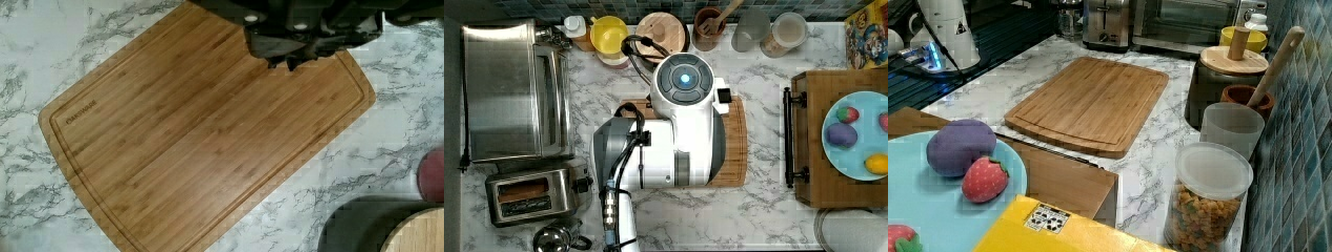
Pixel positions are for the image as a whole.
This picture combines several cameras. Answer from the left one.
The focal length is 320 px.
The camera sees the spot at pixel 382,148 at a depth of 461 mm.
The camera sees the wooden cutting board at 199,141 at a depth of 448 mm.
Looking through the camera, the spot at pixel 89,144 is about 452 mm away.
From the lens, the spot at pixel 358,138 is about 463 mm away.
